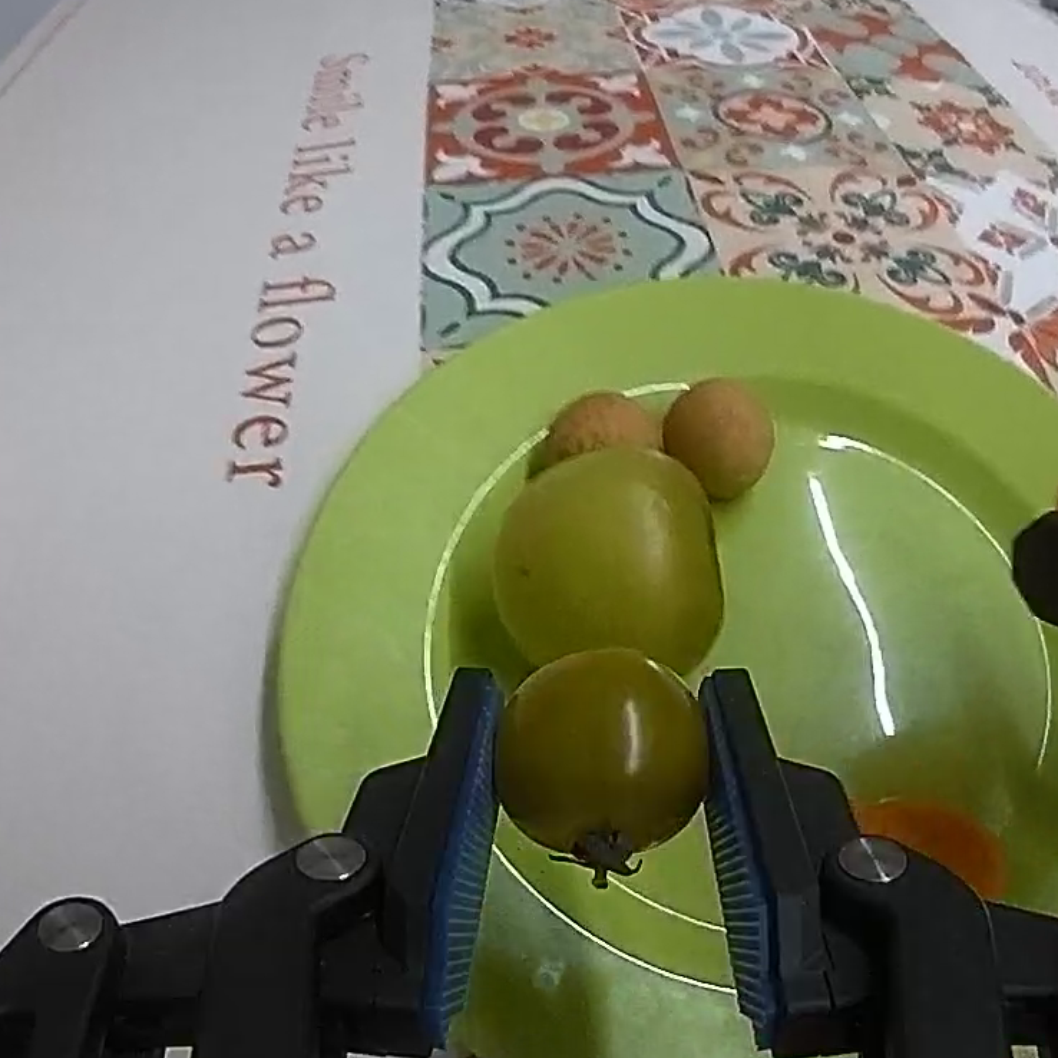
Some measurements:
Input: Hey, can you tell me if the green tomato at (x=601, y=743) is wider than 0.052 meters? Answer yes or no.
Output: no
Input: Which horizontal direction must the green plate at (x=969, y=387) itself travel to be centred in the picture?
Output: left
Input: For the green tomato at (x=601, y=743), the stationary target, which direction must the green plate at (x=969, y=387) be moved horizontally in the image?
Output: left
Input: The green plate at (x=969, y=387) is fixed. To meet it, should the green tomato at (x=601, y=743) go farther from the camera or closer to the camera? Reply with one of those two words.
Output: farther
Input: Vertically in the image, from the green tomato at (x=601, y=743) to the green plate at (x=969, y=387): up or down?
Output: up
